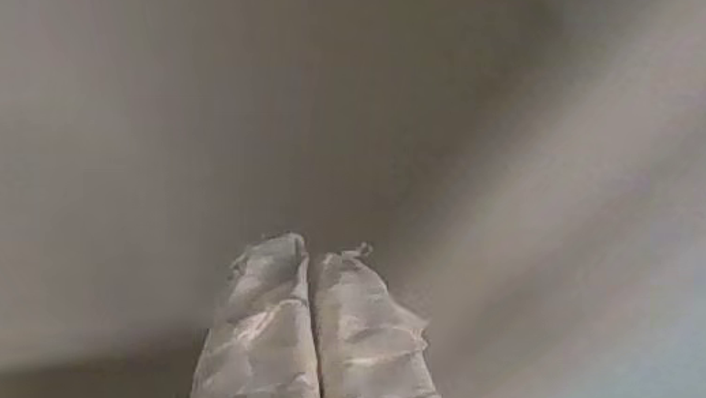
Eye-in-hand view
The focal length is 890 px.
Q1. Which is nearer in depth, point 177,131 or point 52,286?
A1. Point 52,286

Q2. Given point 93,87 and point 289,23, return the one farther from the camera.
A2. Point 289,23

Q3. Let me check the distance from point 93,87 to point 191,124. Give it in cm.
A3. 4.8 centimetres

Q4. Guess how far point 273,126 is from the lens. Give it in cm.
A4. 43.8 centimetres

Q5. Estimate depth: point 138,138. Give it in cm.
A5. 39.3 centimetres

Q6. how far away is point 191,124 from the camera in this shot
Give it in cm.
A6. 41.3 centimetres

